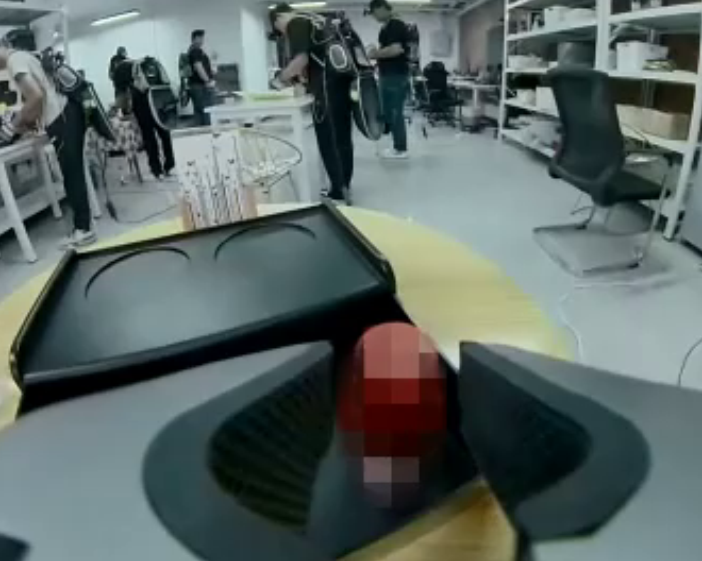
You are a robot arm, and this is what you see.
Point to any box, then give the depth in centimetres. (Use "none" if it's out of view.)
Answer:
184,298, 22 centimeters
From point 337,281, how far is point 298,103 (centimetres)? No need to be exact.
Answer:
180
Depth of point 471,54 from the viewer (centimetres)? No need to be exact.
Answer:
378
